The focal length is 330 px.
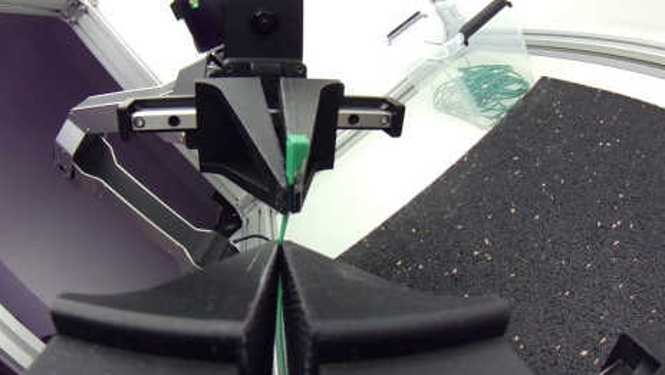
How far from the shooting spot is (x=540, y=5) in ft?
1.55

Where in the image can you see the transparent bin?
(477,71)

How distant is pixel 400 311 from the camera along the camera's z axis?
0.150ft

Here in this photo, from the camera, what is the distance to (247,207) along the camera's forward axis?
80.4 centimetres

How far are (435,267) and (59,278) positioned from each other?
142.1 centimetres

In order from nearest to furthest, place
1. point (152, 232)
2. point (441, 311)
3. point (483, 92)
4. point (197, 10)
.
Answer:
point (441, 311) → point (197, 10) → point (152, 232) → point (483, 92)

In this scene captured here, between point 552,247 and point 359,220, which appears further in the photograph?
point 359,220

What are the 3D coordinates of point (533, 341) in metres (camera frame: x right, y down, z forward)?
(0.185, 0.139, 0.229)

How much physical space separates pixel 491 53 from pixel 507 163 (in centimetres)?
18.3

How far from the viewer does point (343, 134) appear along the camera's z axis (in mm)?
807

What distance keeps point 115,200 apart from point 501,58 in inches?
24.66

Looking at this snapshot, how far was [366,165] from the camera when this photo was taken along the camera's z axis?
0.70m

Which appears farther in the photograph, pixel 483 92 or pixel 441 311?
pixel 483 92

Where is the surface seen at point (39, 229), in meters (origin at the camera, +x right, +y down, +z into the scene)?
(-1.247, 0.217, 0.983)

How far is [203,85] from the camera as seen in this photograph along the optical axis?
0.14m

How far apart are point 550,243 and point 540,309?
74 mm

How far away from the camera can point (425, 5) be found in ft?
2.45

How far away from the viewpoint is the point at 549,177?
341mm
